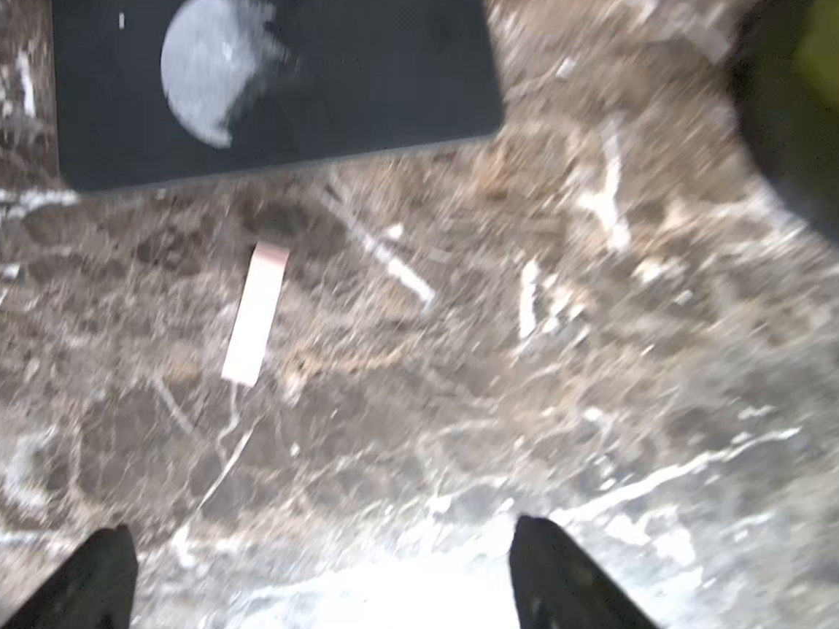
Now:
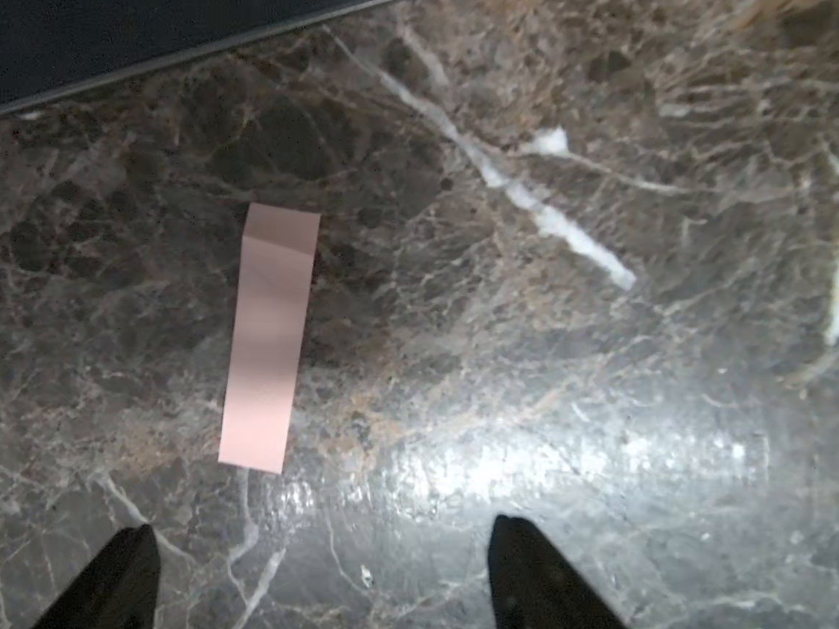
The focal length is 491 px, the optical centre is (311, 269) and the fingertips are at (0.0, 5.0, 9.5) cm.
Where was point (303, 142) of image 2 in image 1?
[285, 218]
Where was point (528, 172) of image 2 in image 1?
[385, 243]
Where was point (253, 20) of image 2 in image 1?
[269, 163]
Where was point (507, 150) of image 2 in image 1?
[376, 231]
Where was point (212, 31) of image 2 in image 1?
[252, 165]
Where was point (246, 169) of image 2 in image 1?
[257, 227]
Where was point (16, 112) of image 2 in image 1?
[155, 189]
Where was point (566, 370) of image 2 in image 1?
[402, 339]
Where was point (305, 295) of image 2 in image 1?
[278, 290]
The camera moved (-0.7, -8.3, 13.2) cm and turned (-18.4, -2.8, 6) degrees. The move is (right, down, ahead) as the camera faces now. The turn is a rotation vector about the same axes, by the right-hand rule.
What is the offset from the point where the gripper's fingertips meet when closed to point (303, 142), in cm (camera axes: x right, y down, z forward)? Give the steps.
Match in image 1: (285, 218)
Lens distortion: small
Without the rotation = (285, 218) rotated by (18.4, 2.8, -6) degrees = (293, 50)
Disparity in y = 50 - 142 = -92 px
Pixels from centre = 50 - 269 = -219 px
Depth = (focal length * move down - pixels from centre * move ahead) / disparity = (491 * (-8.3) - (-219) * 13.2) / (-92) = (-4075.3 - (-2890.8)) / (-92) = -1184.5 / (-92) = 12.9 cm
Right of the camera: about -0.2 cm
Down from the camera: about -3.1 cm
From the fingertips = (right, down, depth) - fingertips = (-0.2, -3.1, 12.9) - (0.0, 5.0, 9.5) = (-0.2, -8.1, 3.4) cm
Would the fingertips close on that exact spot? no
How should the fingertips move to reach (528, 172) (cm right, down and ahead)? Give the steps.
Match in image 1: (385, 243)
Lens distortion: small
Without the rotation = (385, 243) rotated by (18.4, 2.8, -6) degrees = (404, 66)
Disparity in x = 404 - 528 = -124 px
Pixels from centre = 404 - 311 = 93 px
Depth = (focal length * move right - pixels from centre * move ahead) / disparity = (491 * (-0.7) - 93 * 13.2) / (-124) = (-343.7 - 1227.6) / (-124) = -1571.3 / (-124) = 12.7 cm
Right of the camera: about 5.6 cm
Down from the camera: about -2.3 cm
From the fingertips = (right, down, depth) - fingertips = (5.6, -2.3, 12.7) - (0.0, 5.0, 9.5) = (5.6, -7.3, 3.2) cm
Would the fingertips close on that exact spot? no
